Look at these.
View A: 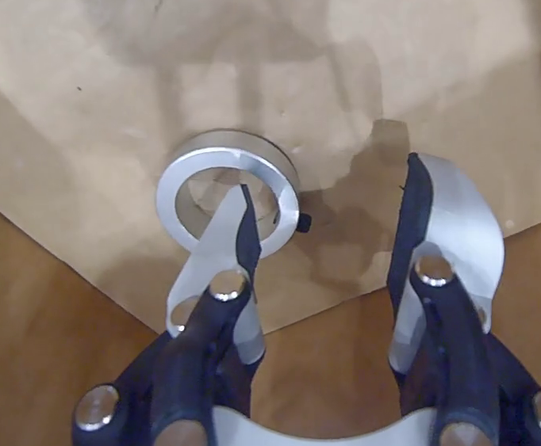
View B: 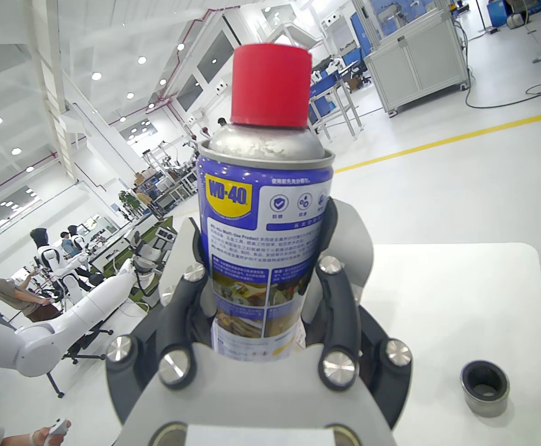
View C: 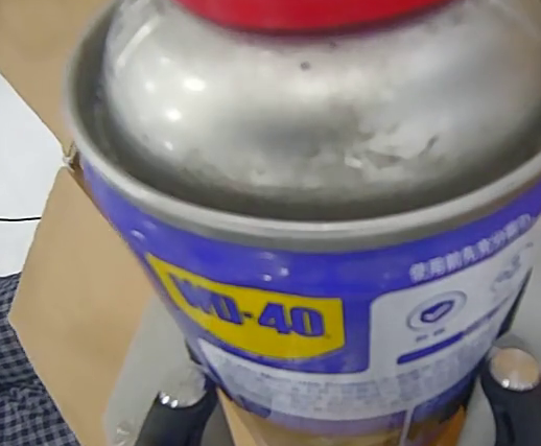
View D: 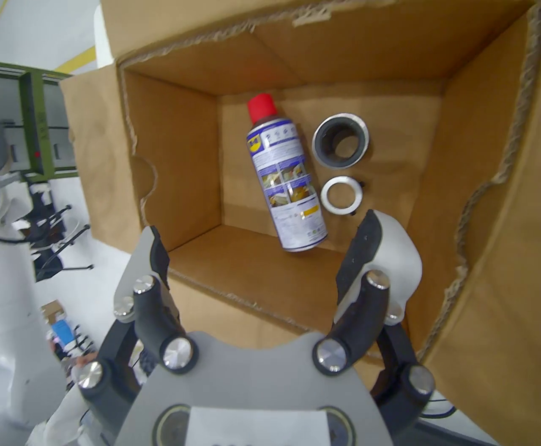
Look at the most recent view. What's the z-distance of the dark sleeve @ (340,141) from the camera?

24.8 cm

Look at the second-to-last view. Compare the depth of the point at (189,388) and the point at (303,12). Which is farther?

the point at (189,388)

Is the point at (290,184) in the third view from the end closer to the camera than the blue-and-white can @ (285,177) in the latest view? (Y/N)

Y

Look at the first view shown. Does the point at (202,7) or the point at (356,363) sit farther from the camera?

the point at (356,363)

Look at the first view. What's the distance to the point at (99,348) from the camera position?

17.8 cm

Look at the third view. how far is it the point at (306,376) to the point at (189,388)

3.3 cm

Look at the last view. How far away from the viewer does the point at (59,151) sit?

129.0 cm

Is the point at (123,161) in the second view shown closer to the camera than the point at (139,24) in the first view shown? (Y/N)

N

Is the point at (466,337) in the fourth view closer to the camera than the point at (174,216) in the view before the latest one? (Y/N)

N

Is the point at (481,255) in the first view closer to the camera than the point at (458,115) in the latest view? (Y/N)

Y

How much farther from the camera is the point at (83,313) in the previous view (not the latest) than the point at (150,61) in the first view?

16.7 cm

